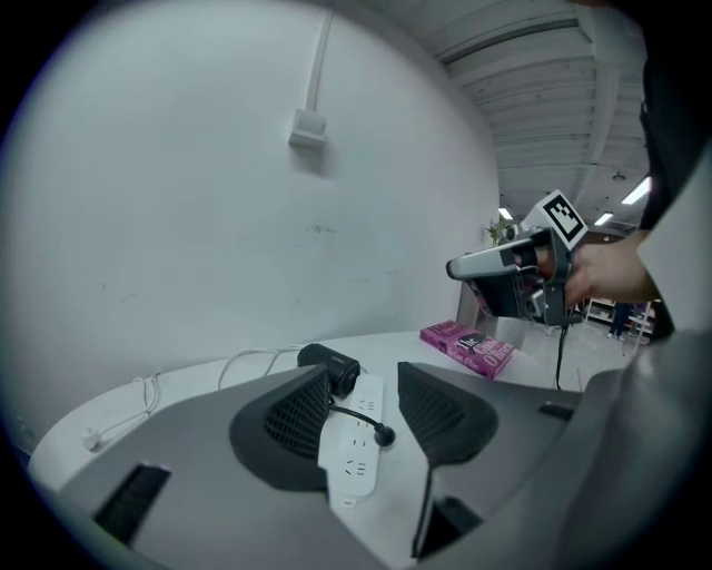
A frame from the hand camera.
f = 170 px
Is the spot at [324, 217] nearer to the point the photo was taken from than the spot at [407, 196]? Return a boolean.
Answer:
true
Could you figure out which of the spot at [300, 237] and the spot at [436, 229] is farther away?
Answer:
the spot at [436, 229]
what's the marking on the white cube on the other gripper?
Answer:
Black-and-white square fiducial tag
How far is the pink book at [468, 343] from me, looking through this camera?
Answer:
40 cm
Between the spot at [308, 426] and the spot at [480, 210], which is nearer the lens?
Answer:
the spot at [308, 426]
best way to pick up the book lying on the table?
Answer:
Pinch it across its narrow side
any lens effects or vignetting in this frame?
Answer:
Yes, it's a wide fisheye view with strong distortion and black corners.
